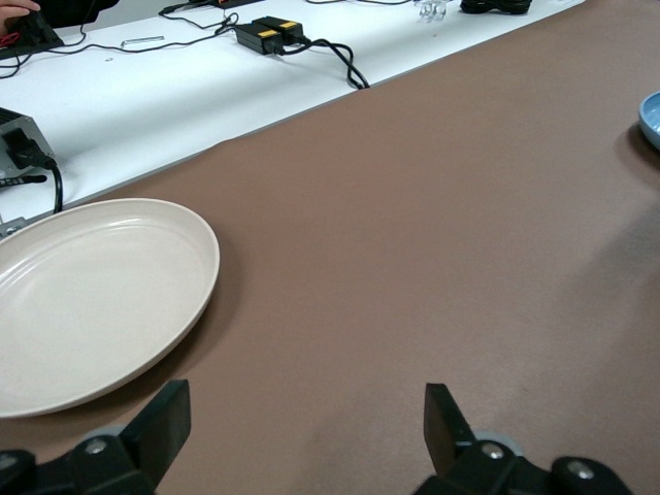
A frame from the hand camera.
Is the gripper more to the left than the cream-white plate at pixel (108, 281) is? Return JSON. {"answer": false}
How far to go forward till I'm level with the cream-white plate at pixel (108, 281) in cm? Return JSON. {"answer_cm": 15.6}
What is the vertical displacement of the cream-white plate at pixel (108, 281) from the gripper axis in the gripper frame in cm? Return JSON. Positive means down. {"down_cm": -2.5}
